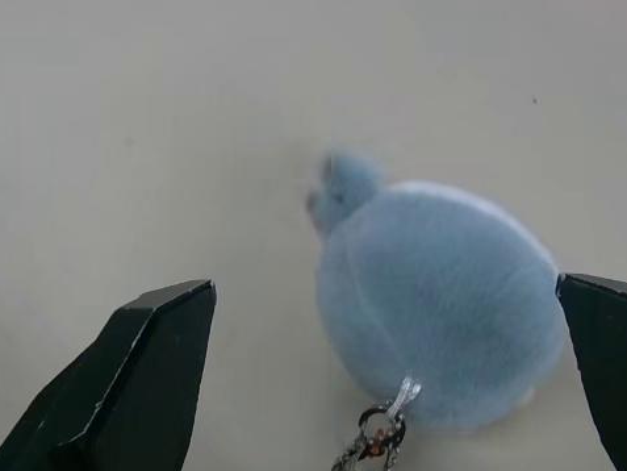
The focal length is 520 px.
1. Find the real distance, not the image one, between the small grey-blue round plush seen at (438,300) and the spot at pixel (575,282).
About 42 millimeters.
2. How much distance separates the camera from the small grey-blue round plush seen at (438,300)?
About 136 millimeters.
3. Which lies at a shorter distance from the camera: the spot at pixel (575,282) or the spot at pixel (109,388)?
The spot at pixel (109,388).
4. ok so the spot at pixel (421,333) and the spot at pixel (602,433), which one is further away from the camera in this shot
The spot at pixel (421,333).
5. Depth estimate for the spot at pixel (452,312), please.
About 135 millimeters.
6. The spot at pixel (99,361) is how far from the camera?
About 69 millimeters.
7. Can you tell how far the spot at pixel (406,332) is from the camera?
About 136 millimeters.
